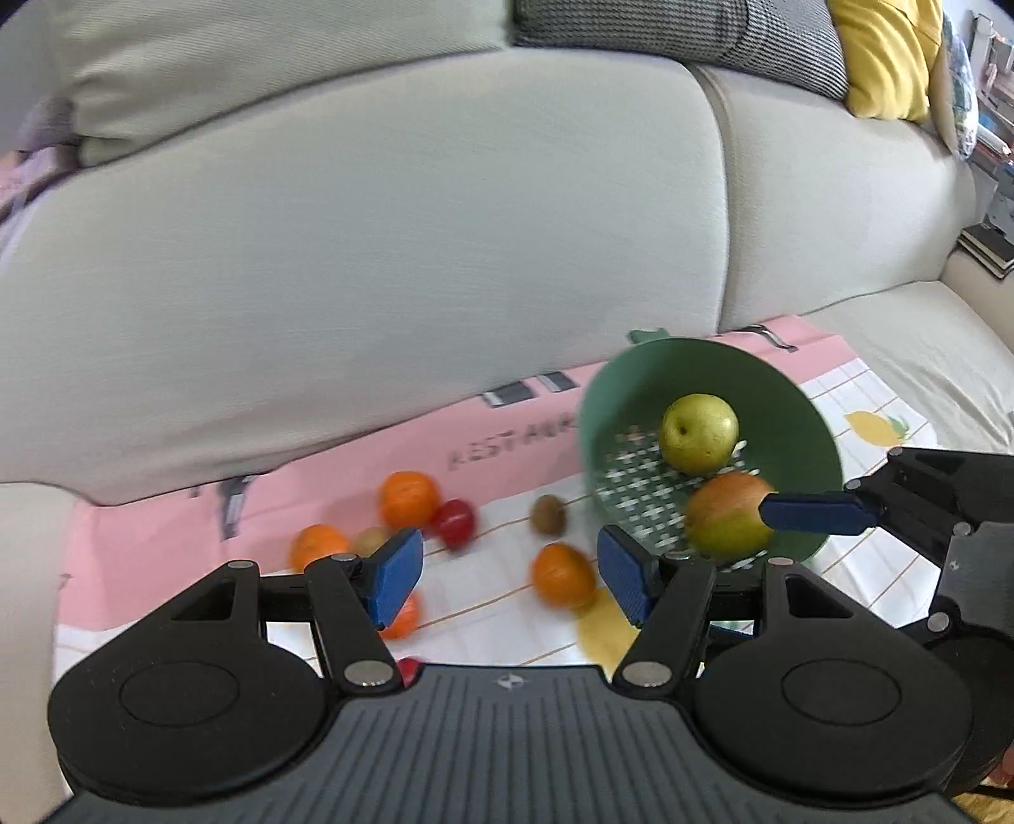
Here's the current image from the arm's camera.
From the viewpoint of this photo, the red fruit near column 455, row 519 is 32.1 centimeters away.
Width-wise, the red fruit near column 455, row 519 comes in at 3.0 centimeters.
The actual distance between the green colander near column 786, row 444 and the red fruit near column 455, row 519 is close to 26.6 centimeters.
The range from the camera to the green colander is 33.8 centimeters.
